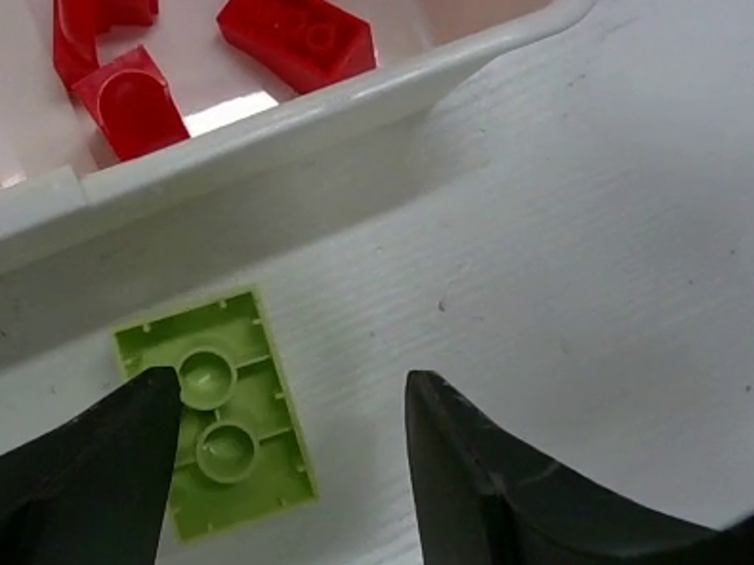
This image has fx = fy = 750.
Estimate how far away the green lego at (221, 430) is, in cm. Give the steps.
Real size ≈ 4.6 cm
Edges: (183, 311), (250, 520)
Size in pixels = √((250 - 183)² + (520 - 311)²) = 219 px
Distance = focal length · real size / size in pixels = 750 · 4.6 / 219 = 15.8 cm
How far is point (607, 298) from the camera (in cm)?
18.9
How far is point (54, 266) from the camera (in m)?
0.172
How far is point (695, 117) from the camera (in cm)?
19.3
